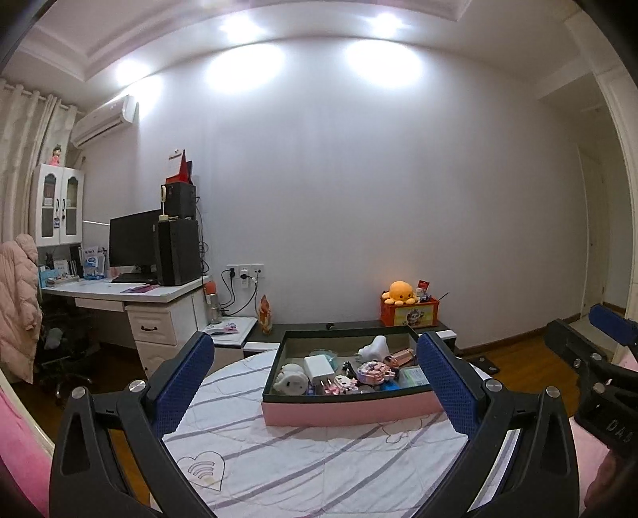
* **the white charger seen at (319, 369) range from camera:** 37.7 centimetres
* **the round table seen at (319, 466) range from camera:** 21.7 centimetres
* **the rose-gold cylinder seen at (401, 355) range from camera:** 41.2 centimetres
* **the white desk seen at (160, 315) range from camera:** 100.8 centimetres
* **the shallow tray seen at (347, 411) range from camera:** 29.0 centimetres
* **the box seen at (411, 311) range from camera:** 133.4 centimetres
